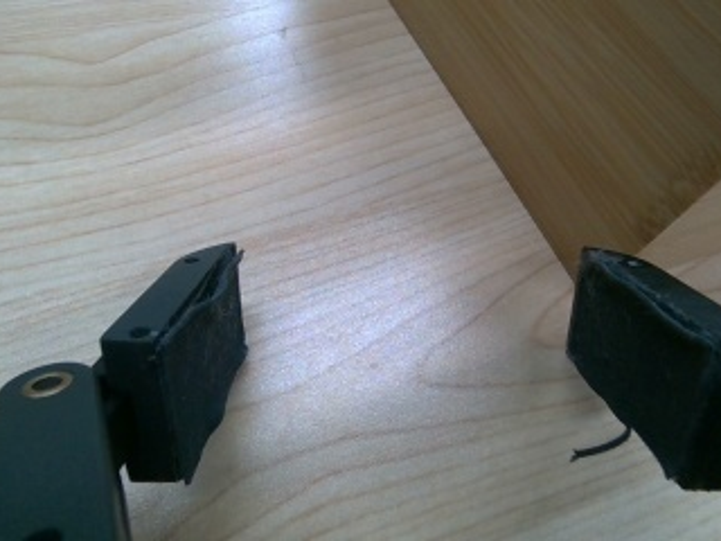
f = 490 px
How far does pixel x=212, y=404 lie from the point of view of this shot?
roughly 75 millimeters

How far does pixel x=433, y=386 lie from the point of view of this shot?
roughly 103 millimeters

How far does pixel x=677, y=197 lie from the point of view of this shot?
roughly 90 millimeters

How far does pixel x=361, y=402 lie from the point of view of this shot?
roughly 101 millimeters

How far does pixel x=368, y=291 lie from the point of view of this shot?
roughly 113 millimeters

